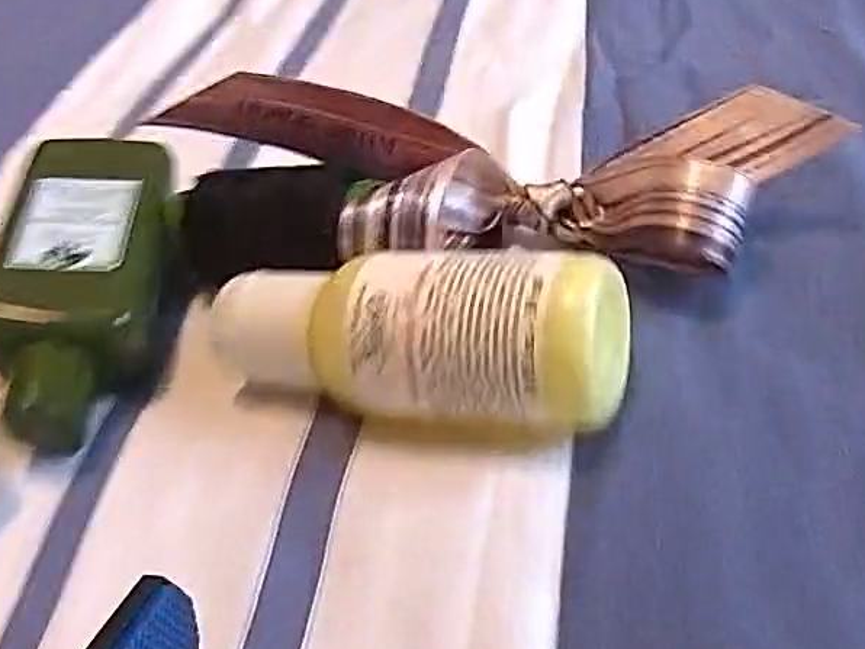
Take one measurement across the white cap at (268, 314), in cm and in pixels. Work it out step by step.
Actual size ≈ 2.3 cm
Edge pixels: (261, 386), (273, 272)
Size in the image = √((273 - 261)² + (386 - 272)²) = 115 px
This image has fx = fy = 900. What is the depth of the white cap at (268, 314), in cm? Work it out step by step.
Depth = focal length · actual size / size in the image = 900 · 2.3 / 115 = 18.0 cm
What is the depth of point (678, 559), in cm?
14.1
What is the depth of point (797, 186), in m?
0.214
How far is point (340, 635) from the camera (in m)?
0.137
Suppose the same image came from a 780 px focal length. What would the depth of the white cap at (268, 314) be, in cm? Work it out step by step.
Depth = focal length · actual size / size in the image = 780 · 2.3 / 115 = 15.6 cm
